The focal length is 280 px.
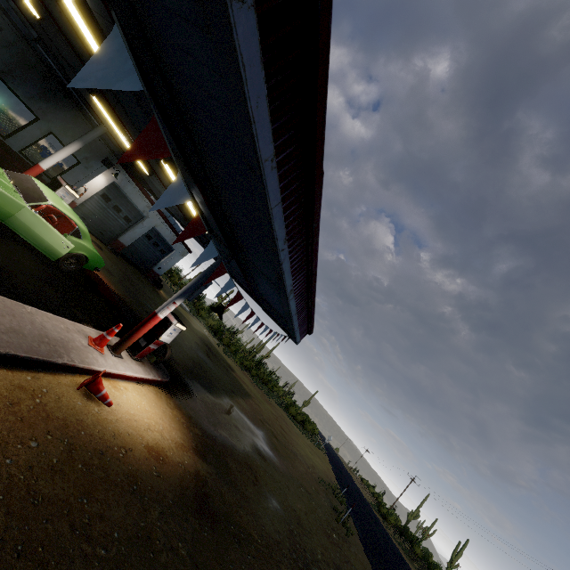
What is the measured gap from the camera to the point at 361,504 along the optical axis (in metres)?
30.9

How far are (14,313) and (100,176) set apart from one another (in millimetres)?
13849

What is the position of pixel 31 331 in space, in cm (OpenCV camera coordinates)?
(-442, 82, 498)

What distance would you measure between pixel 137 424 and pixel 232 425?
674 centimetres

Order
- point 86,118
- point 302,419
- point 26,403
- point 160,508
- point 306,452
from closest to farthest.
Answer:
point 26,403 → point 160,508 → point 86,118 → point 306,452 → point 302,419

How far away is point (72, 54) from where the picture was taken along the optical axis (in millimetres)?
7004

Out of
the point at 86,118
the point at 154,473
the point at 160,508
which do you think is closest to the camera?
the point at 160,508

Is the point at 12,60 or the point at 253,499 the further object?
the point at 12,60

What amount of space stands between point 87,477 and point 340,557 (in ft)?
33.7

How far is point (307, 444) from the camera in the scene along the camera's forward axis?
32969mm

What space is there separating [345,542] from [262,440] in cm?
532

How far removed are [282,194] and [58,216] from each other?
32.4 feet

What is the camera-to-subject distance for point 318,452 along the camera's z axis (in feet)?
120

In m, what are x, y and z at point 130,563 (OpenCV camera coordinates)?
(-1.83, 3.29, 3.37)

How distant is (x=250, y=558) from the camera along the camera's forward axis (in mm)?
5340

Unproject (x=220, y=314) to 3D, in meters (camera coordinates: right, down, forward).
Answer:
(-1.63, 0.75, 7.18)

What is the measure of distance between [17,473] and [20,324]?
274cm

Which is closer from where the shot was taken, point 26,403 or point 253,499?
point 26,403

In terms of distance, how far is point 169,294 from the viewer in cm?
3269

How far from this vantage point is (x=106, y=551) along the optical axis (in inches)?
128

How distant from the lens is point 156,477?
16.3 ft

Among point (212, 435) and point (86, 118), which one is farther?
point (86, 118)

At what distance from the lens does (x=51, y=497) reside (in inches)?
127
